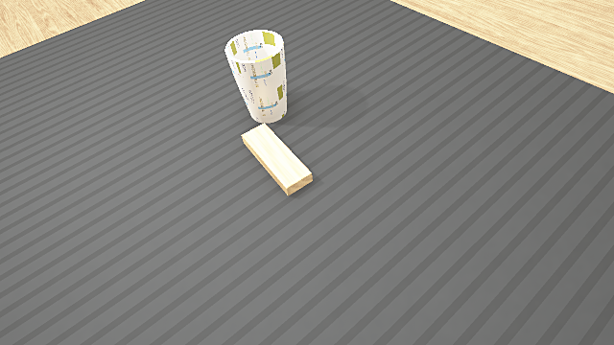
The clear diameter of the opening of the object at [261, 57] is 63 millimetres.
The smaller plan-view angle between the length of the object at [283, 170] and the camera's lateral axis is 55°.
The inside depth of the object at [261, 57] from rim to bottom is 97 millimetres.
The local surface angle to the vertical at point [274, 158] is 90°.
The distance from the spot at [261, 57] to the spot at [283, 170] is 164 millimetres.
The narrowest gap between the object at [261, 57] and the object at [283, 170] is 14 millimetres.
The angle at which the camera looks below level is 51°.
